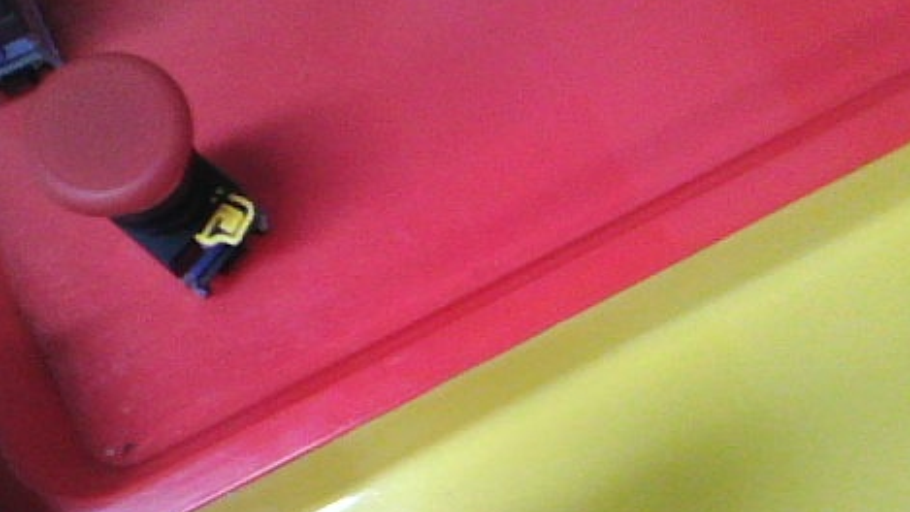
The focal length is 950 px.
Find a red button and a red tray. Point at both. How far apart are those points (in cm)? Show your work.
Red button: at (111, 115), depth ≈ 21.2 cm
Red tray: at (482, 142), depth ≈ 28.6 cm
Gap across the image ≈ 8.7 cm
Depth gap = 28.6 − 21.2 = 7.4 cm
Total distance = √(gap across the image² + depth gap²) = √(8.7² + 7.4²) = 11.4 cm
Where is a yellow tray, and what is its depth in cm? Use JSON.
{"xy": [792, 435], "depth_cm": 27.1}
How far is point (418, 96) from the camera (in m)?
0.289
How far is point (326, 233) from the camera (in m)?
0.283
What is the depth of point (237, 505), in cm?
25.3
